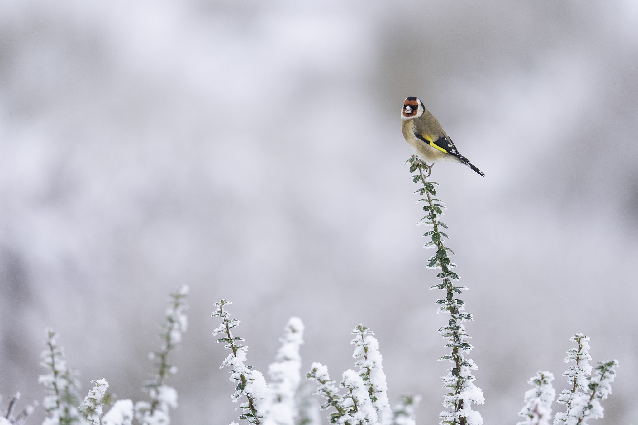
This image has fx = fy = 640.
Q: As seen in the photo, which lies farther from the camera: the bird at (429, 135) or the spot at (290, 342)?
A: the bird at (429, 135)
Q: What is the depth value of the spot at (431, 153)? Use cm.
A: about 69.5 centimeters
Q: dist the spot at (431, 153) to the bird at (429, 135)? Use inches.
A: about 0.8 inches
